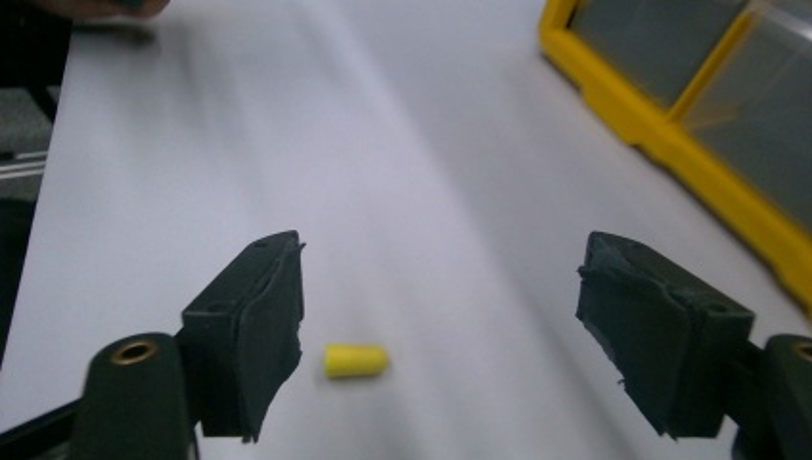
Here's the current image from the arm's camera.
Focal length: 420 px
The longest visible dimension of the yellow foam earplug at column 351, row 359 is 0.024 m.
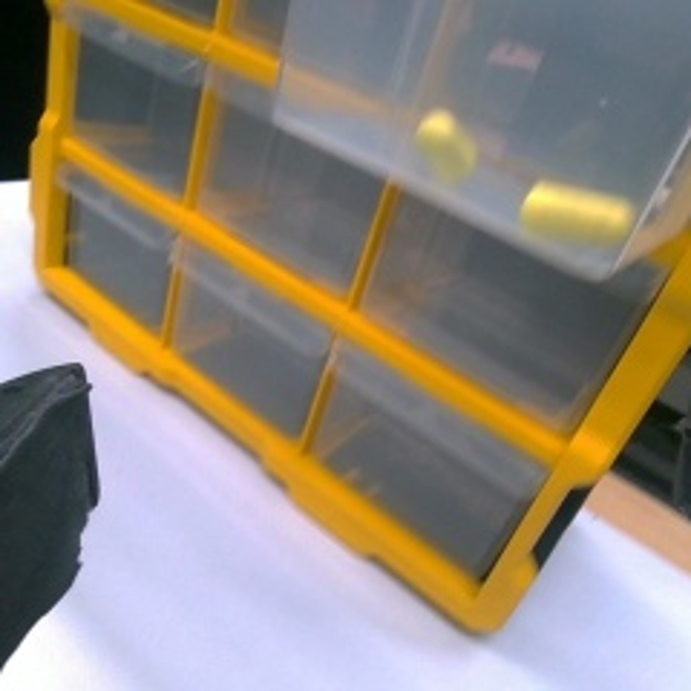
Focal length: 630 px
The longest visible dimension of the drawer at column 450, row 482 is 0.110 m.
